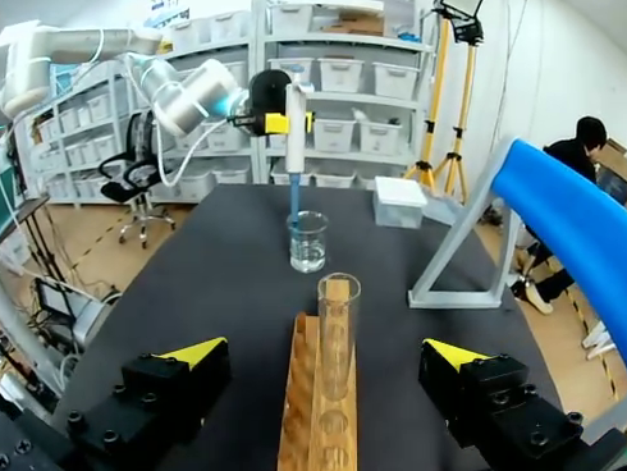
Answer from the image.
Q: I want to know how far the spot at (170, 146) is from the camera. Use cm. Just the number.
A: 199.5
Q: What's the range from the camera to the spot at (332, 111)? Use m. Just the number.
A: 2.011
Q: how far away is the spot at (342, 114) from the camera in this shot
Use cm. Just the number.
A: 194.7
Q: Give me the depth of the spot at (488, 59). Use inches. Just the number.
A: 63.2
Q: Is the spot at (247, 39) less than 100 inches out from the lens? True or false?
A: true
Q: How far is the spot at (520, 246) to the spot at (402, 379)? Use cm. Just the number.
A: 225.5
